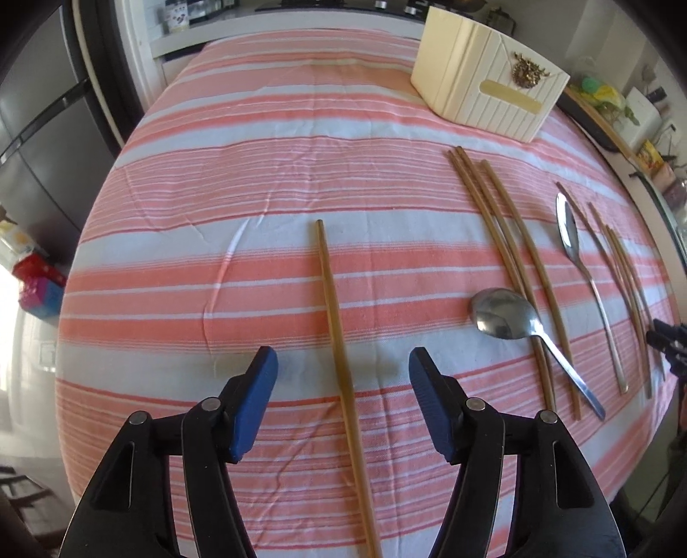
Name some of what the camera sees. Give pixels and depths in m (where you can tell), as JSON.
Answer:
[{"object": "fridge", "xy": [39, 142]}, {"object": "short spoon", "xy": [507, 318], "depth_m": 0.130}, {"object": "single wooden chopstick", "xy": [333, 301], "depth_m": 0.137}, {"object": "long spoon", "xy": [571, 241]}]

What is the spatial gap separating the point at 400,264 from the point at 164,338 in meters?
0.139

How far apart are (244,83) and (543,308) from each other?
374 millimetres

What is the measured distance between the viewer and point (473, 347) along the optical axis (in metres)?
0.133

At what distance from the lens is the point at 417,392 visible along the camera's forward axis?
104 mm

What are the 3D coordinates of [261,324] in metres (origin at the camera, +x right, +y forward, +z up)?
(-0.040, 0.127, -0.020)

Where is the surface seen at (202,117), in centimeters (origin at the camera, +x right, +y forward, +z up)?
(-13.8, 19.8, 16.5)

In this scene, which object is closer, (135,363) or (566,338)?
(135,363)

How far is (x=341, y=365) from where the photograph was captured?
0.124 meters

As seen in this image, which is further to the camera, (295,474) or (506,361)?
(506,361)

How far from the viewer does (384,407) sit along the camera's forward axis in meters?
0.116

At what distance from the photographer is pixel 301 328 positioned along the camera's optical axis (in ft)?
0.424

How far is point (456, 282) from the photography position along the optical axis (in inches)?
5.84

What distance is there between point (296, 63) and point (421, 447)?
426 millimetres

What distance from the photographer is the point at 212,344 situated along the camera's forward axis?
0.394 ft

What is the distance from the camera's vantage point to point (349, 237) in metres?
0.154

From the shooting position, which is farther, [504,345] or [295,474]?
[504,345]

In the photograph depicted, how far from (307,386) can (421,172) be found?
0.553 feet
